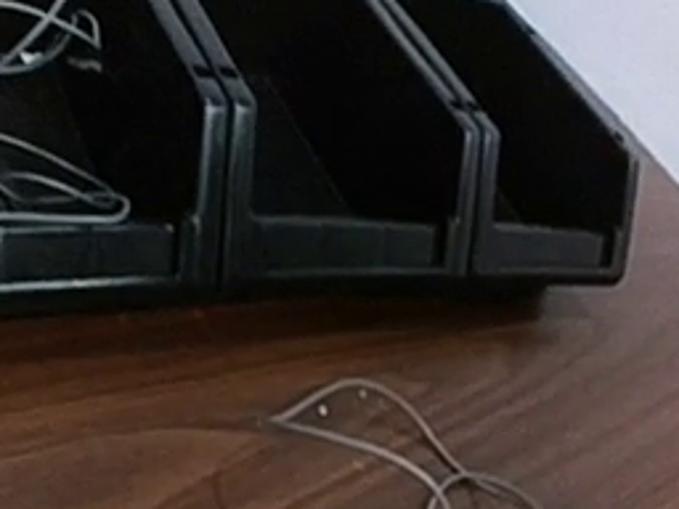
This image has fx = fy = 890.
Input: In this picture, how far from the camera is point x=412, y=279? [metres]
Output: 0.367 m.
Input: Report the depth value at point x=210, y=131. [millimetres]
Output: 290 mm.
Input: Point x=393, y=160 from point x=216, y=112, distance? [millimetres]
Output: 124 mm.
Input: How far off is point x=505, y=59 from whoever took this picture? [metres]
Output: 0.501 m.
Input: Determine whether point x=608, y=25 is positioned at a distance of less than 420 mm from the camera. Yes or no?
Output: No.
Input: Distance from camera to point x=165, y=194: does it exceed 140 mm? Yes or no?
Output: Yes.
